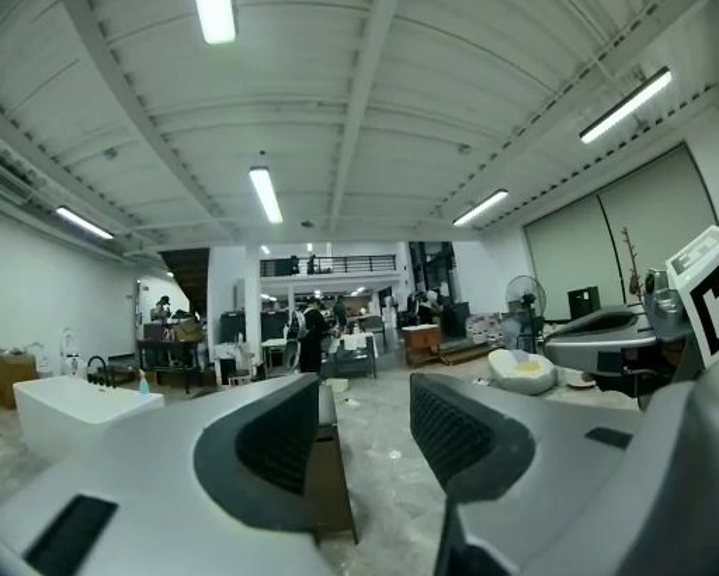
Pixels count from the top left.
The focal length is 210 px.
1. The spot at (x=454, y=145) — depth, in meters?
The camera is 1.95 metres from the spot at (x=454, y=145).
2. The spot at (x=409, y=271) — depth, in meters?
The camera is 4.80 metres from the spot at (x=409, y=271).
3. The spot at (x=291, y=111) — depth, in meters?
The camera is 1.43 metres from the spot at (x=291, y=111).
4. The spot at (x=246, y=304) — depth, in meters?
The camera is 3.53 metres from the spot at (x=246, y=304).
5. The spot at (x=430, y=134) — depth, in meters?
The camera is 1.79 metres from the spot at (x=430, y=134).
6. The spot at (x=254, y=347) — depth, in meters?
The camera is 3.44 metres from the spot at (x=254, y=347).
